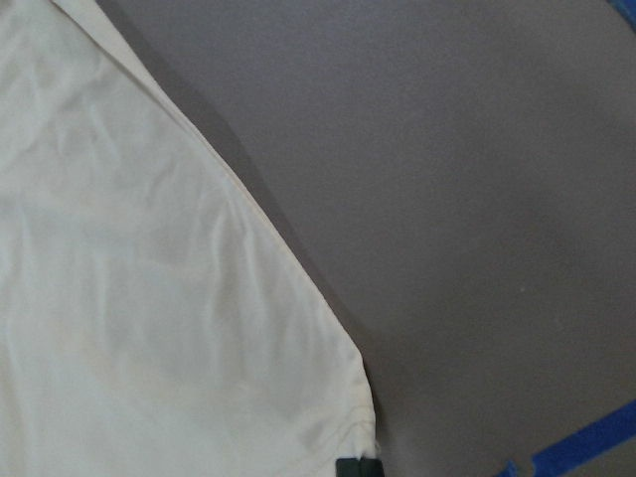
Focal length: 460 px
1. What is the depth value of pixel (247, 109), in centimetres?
around 20.4 cm
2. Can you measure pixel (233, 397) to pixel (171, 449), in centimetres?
around 3.8 cm
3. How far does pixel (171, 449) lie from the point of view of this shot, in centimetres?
around 20.0 cm
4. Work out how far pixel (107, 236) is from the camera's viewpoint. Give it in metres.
around 0.215 m
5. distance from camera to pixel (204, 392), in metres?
around 0.198 m
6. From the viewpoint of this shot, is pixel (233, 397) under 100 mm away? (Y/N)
N
